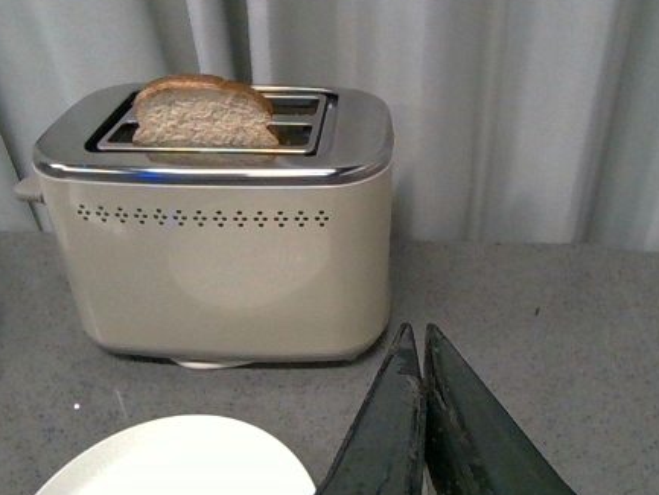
To be in the horizontal centre of the wrist-camera image, the plate near x=187, y=486 would need to be nudged to the right.
For it to be horizontally centred in the picture, the toaster would have to travel to the right.
The plate near x=187, y=486 is the target; the vertical direction the bread needs to travel in the image is down.
the way the bread has to move sideways to be horizontally centred in the shot: right.
